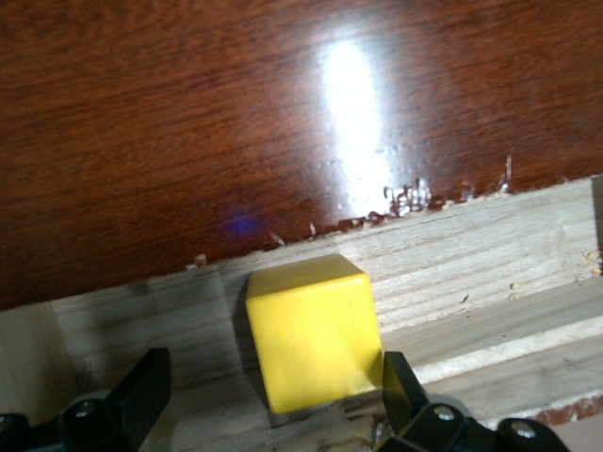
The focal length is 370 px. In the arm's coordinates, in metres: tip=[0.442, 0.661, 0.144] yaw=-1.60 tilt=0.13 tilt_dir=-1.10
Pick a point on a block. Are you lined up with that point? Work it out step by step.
Block: pixel (311, 335)
Going straight down, the gripper lands at: (279, 360)
Offset right in the picture: about 0.013 m
Offset up in the picture: about 0.016 m
Picture right, in the arm's axes = (cos(yaw), sin(yaw)) = (cos(-1.60), sin(-1.60)) = (-0.029, -1.000)
Picture up, in the arm's axes = (-sin(yaw), cos(yaw)) = (1.000, -0.029)
Move = offset right * picture right + offset up * picture up = 0.013 * (-0.029, -1.000) + 0.016 * (1.000, -0.029) = (0.016, -0.013) m
New position = tip + move = (0.442, 0.661) + (0.016, -0.013) = (0.458, 0.648) m
Distance to move = sqrt(0.016^2 + (-0.013)^2) = 0.021 m
Lined up (within 0.02 m)? 0.021 >= 0.02, so no
